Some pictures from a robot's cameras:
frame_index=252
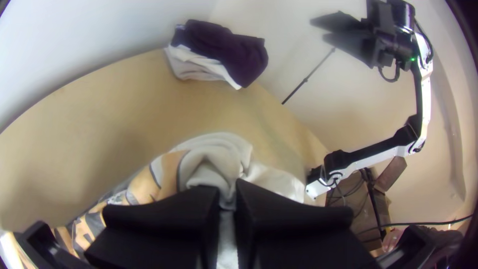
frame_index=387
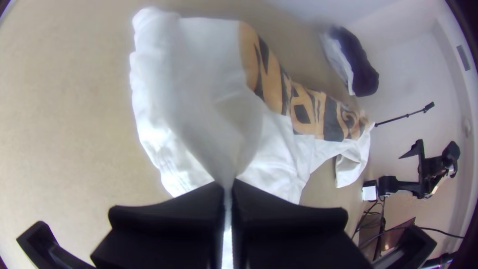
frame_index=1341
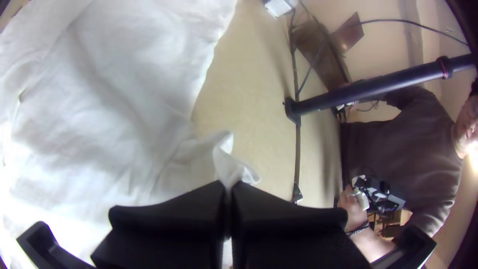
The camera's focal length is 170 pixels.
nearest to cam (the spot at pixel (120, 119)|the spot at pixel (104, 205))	The spot at pixel (104, 205).
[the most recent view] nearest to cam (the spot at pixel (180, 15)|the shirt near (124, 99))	The shirt near (124, 99).
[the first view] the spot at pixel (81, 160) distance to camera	22 cm.
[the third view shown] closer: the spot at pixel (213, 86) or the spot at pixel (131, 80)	The spot at pixel (131, 80).
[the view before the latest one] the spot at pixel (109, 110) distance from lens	13 cm.
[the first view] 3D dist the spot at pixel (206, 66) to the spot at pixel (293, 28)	94 cm.
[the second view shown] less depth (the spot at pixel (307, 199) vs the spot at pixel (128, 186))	The spot at pixel (128, 186).
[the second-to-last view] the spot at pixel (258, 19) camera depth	31 cm.
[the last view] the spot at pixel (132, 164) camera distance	13 cm.
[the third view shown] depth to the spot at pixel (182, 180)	15 cm.
